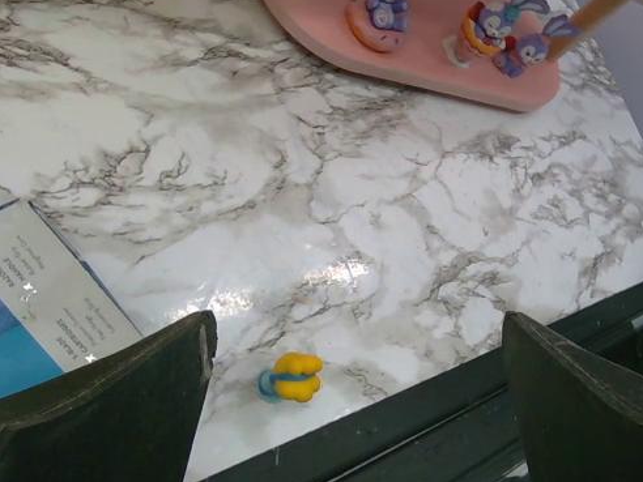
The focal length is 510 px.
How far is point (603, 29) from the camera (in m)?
0.834
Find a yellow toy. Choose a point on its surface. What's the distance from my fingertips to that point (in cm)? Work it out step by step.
Where the fingertips would meet: pixel (356, 326), depth ≈ 14.9 cm
Yellow toy: pixel (292, 379), depth ≈ 31.3 cm
Forward = object depth - fingertip depth = 31.3 - 14.9 = 16.4 cm
Right of the fingertips ≈ -4.6 cm
Down from the fingertips ≈ 5.3 cm
Distance = √(forward² + right² + down²) = √(16.4² + (-4.6)² + 5.3²) = 17.8 cm
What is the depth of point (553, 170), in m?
0.617
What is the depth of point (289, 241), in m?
0.395
